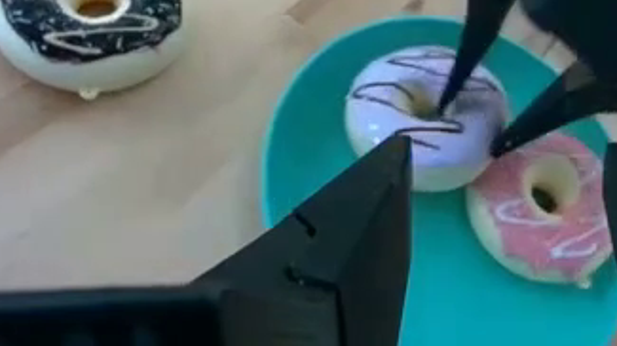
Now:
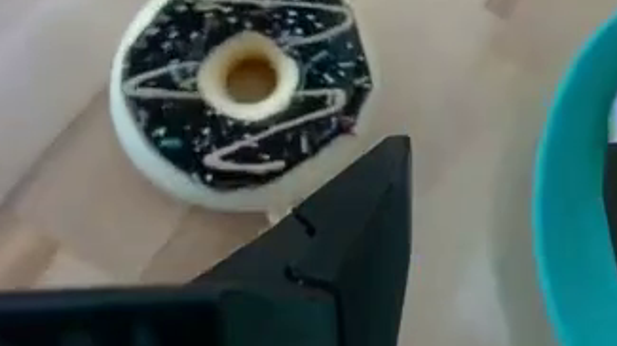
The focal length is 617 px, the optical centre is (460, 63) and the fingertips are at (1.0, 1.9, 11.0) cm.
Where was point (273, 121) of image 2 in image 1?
[102, 25]
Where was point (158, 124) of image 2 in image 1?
[18, 8]
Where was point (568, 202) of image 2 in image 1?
[302, 133]
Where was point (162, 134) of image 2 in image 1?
[19, 14]
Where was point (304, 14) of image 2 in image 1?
out of view
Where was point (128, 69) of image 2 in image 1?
out of view
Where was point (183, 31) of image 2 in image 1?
out of view
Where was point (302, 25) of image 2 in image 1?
out of view
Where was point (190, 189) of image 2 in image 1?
[29, 54]
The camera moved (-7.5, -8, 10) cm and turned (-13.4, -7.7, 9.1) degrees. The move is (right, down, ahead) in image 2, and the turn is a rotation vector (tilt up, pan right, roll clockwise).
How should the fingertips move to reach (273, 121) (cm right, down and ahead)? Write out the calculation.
Same point in image 1: (102, 25)
Lens distortion: small
With the camera's turn undone = (102, 25) rotated by (13.4, 7.7, -9.1) degrees = (184, -67)
Shift in y = -67 − 121 = -188 px
Pixels from centre = -67 − 63 = -130 px
Depth = (focal length × move down − pixels from centre × move ahead) ÷ shift = (617 × (-8) − (-130) × 10) ÷ (-188) = (-4936 − (-1300)) ÷ (-188) = -3636 ÷ (-188) = 19.3 cm
Right of the camera = (x − centre x) × depth ÷ focal length = (273 − 460) × 19.3 ÷ 617 = -5.8 cm
Down from the camera = (y − centre y) × depth ÷ focal length = (121 − 63) × 19.3 ÷ 617 = 1.8 cm
From the fingertips = (right, down, depth) − fingertips = (-5.8, 1.8, 19.3) − (1.0, 1.9, 11.0) = (-6.8, -0.1, 8.3) cm
Between the fingers? no
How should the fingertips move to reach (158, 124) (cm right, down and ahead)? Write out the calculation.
Same point in image 1: (18, 8)
Lens distortion: small
With the camera's turn undone = (18, 8) rotated by (13.4, 7.7, -9.1) degrees = (107, -69)
Shift in y = -69 − 124 = -193 px
Pixels from centre = -69 − 63 = -132 px
Depth = (focal length × move down − pixels from centre × move ahead) ÷ shift = (617 × (-8) − (-132) × 10) ÷ (-193) = (-4936 − (-1320)) ÷ (-193) = -3616 ÷ (-193) = 18.7 cm
Right of the camera = (x − centre x) × depth ÷ focal length = (158 − 460) × 18.7 ÷ 617 = -9.2 cm
Down from the camera = (y − centre y) × depth ÷ focal length = (124 − 63) × 18.7 ÷ 617 = 1.8 cm
From the fingertips = (right, down, depth) − fingertips = (-9.2, 1.8, 18.7) − (1.0, 1.9, 11.0) = (-10.2, -0.1, 7.7) cm
Between the fingers? no
